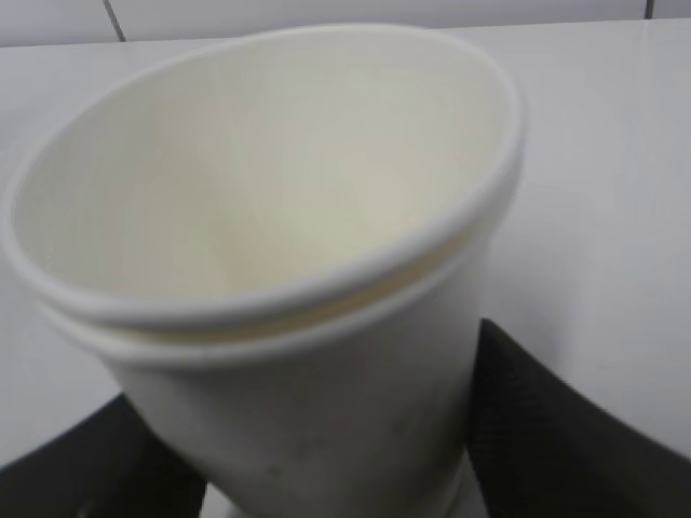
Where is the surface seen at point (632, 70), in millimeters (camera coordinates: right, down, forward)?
(132, -79, 248)

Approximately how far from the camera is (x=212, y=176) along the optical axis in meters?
0.11

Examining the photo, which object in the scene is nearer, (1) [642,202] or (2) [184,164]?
(2) [184,164]

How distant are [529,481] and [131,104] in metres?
0.09

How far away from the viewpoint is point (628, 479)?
0.06m

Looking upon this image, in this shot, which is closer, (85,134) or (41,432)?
(85,134)

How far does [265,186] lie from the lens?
116 mm

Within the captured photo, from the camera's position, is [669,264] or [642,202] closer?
[669,264]

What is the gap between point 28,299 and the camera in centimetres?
20.4

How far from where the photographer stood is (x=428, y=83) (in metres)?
0.09

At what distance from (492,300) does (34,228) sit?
0.403ft

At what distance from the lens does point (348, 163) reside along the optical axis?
111 mm

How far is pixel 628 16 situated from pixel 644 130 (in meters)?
0.14

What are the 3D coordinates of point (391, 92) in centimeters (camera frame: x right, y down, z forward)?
(0.8, -2.7, 9.7)

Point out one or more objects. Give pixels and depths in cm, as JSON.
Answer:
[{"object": "cup", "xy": [269, 205], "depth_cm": 11.9}]

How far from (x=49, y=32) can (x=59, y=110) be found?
0.683ft

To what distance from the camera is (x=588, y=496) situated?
0.206 feet

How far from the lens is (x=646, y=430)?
4.76 inches
